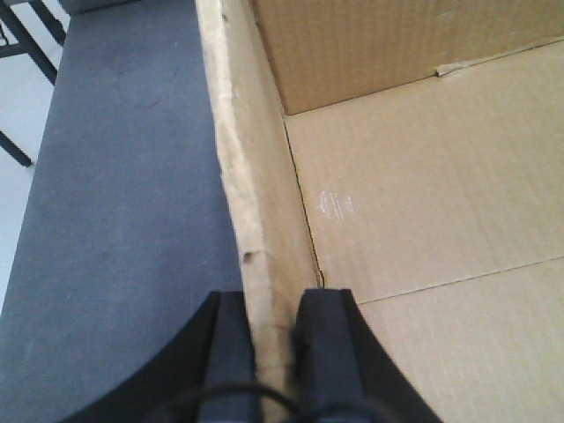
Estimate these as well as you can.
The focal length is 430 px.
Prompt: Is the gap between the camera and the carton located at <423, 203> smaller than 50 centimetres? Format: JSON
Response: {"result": true}

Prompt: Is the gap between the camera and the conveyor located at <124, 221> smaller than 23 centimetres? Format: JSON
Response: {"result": false}

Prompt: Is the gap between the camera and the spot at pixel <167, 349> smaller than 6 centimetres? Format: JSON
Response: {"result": false}

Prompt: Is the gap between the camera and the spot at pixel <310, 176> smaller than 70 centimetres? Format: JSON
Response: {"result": true}

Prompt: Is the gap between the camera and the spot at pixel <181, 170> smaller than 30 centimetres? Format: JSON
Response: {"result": false}

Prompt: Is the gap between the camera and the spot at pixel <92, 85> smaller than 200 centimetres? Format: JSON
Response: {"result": true}

